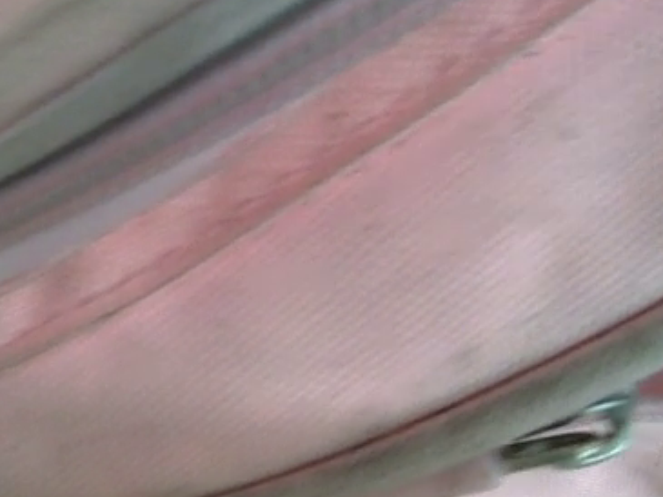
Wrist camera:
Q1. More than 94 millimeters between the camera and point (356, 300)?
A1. No

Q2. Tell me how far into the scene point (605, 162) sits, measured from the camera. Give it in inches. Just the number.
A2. 2.7

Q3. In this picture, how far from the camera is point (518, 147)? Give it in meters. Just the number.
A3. 0.069

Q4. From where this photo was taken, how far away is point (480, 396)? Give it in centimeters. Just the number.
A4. 7.2

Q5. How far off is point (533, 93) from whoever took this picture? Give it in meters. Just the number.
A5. 0.068

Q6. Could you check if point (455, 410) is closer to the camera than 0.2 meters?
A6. Yes

